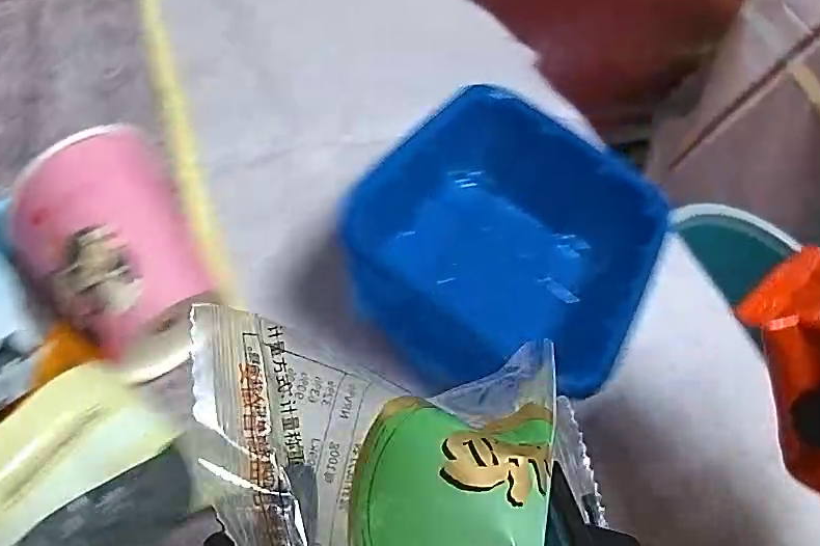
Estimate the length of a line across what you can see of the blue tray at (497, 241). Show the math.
Physical size: about 12.3 cm
Edges: (364, 174), (628, 337)
Apparent size = sqrt((628 - 364)^2 + (337 - 174)^2) = 310 px
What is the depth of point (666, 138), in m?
0.603
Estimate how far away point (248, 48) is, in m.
0.372
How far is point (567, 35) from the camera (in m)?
0.644
